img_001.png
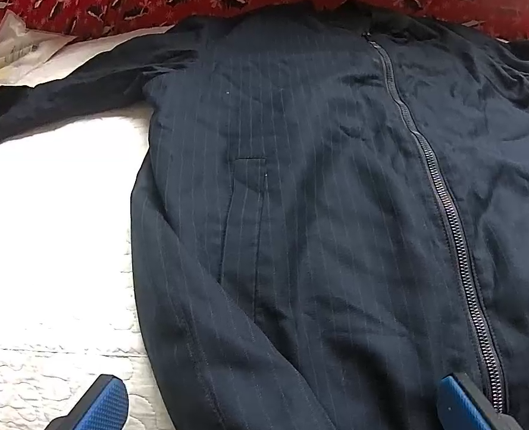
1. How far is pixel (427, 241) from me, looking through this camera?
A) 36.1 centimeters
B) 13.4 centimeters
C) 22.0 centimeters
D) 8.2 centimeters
C
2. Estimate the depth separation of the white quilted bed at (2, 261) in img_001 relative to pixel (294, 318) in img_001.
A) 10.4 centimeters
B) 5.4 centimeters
B
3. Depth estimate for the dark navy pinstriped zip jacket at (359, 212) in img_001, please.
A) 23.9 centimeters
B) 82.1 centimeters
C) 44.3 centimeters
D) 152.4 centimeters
A
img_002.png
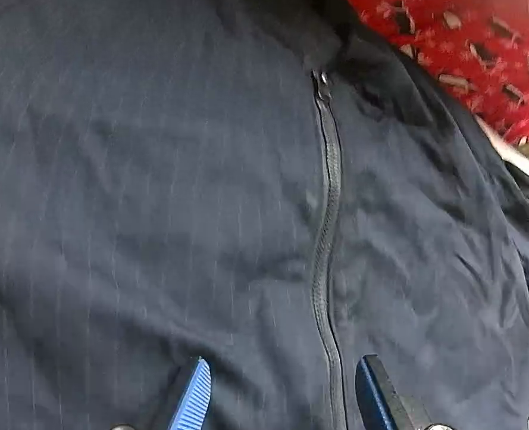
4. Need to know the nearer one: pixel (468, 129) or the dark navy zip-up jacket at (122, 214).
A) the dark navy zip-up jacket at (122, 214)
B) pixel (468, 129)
A
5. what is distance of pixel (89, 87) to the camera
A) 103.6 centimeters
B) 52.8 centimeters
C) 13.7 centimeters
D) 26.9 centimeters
C
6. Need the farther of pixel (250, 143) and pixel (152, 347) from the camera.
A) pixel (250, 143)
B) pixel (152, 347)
A
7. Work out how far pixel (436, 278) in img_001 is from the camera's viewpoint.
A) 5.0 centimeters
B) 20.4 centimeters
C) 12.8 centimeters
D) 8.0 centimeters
B
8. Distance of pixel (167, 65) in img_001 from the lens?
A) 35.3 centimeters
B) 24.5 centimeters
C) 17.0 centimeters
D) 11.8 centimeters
A
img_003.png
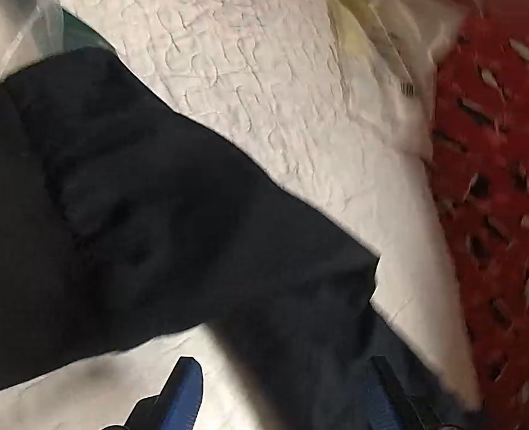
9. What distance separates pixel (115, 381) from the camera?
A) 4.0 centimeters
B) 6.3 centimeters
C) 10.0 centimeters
C
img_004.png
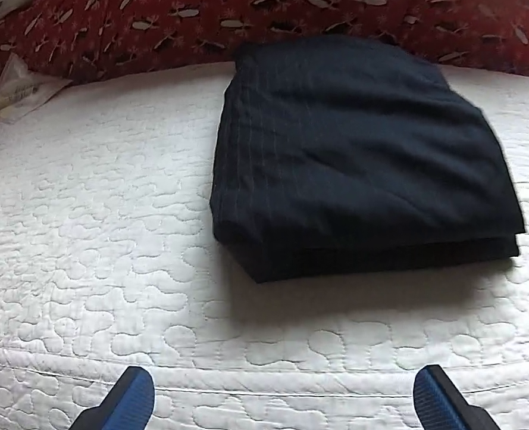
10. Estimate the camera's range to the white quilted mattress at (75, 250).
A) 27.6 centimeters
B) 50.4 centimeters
A
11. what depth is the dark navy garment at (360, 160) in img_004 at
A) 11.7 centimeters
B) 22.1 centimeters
B
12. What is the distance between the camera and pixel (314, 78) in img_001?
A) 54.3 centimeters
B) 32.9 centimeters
B
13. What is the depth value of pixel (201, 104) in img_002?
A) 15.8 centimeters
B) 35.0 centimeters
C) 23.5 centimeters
A
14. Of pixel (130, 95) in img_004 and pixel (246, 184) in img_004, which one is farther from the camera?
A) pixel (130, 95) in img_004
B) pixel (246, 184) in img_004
A
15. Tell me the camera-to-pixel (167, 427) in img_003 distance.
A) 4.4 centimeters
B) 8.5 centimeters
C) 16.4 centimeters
B
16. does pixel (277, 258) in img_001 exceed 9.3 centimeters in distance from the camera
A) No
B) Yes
B
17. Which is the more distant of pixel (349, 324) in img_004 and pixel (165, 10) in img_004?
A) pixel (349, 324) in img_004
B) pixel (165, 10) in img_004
B
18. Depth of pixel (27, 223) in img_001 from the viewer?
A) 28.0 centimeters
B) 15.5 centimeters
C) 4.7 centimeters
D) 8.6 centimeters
A
